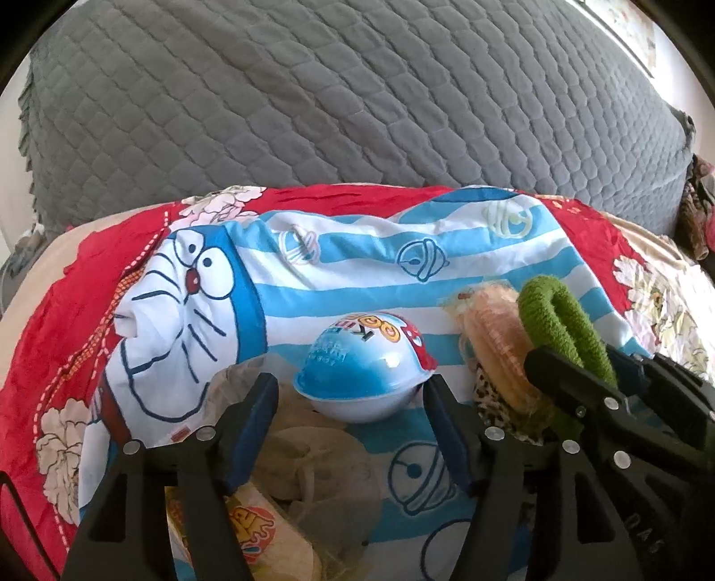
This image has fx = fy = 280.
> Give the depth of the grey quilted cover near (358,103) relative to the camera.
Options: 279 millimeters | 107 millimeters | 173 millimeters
279 millimeters
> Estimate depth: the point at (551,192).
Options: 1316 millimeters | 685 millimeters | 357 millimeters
357 millimeters
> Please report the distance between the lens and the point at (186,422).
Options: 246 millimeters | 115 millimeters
115 millimeters
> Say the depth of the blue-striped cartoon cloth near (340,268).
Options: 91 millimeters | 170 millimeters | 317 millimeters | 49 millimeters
170 millimeters
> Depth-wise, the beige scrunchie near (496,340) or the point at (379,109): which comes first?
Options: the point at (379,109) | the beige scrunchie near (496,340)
the beige scrunchie near (496,340)
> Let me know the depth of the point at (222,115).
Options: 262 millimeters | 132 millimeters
262 millimeters
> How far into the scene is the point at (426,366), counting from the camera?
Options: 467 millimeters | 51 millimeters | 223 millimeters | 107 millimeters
107 millimeters
